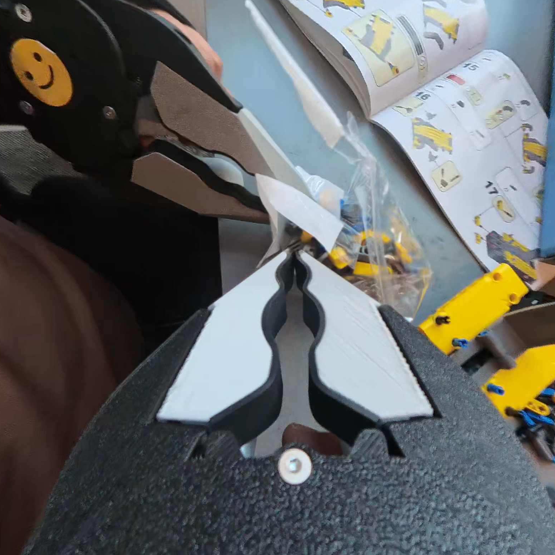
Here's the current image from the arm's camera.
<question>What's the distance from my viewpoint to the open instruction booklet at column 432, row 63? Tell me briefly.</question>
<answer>I'd say 8.8 inches.</answer>
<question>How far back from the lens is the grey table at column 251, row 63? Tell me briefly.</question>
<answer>Its depth is about 9.4 inches.</answer>
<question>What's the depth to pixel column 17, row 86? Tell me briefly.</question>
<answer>Depth: 5.9 inches.</answer>
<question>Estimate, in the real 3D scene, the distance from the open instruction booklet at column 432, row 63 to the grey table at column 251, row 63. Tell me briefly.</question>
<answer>It's about 5.7 inches.</answer>
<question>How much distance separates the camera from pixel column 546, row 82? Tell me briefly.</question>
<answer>Roughly 9.3 inches.</answer>
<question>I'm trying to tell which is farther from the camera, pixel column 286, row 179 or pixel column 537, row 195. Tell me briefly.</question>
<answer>It's pixel column 537, row 195.</answer>
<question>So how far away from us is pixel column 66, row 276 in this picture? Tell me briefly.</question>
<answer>Somewhere near 9.9 inches.</answer>
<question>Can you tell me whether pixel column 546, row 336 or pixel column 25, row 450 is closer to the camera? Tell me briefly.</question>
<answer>Pixel column 546, row 336 is the nearer one.</answer>
